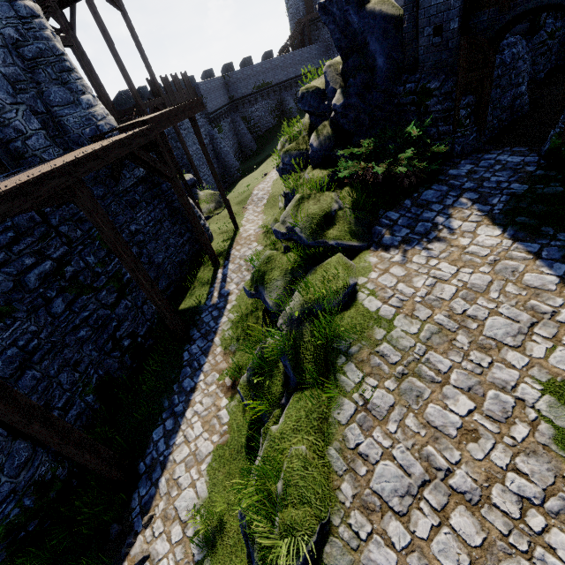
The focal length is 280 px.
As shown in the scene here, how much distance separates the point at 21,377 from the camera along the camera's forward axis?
6469 mm

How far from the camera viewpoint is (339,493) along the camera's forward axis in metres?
3.73

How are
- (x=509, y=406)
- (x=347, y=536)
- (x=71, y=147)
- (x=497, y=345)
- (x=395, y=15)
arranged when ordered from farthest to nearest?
1. (x=71, y=147)
2. (x=395, y=15)
3. (x=497, y=345)
4. (x=509, y=406)
5. (x=347, y=536)

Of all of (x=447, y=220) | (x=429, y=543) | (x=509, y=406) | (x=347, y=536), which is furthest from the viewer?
(x=447, y=220)

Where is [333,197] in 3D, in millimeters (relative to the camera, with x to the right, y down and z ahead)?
(1413, -2371, 7863)

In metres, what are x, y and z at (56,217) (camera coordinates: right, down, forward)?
(-6.54, -1.88, 8.19)

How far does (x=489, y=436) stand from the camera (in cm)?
361

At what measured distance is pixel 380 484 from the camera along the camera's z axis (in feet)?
12.0

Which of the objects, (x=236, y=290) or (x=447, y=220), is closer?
(x=447, y=220)

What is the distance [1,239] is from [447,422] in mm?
9933

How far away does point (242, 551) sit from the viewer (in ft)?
16.0

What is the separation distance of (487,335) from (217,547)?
5843 mm

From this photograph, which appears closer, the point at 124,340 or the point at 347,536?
the point at 347,536

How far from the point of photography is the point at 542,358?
3.92 metres

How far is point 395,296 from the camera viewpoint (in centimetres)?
535

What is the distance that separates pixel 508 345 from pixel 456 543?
2.63 m

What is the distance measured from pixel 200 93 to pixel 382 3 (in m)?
23.0

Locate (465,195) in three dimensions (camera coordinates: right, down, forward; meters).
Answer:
(4.29, -2.03, 6.61)

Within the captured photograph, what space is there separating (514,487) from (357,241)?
198 inches

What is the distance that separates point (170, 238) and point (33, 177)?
6.85 metres

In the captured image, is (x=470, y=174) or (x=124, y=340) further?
(x=124, y=340)

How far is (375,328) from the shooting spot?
5.00 m

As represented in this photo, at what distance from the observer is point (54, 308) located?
7461 mm
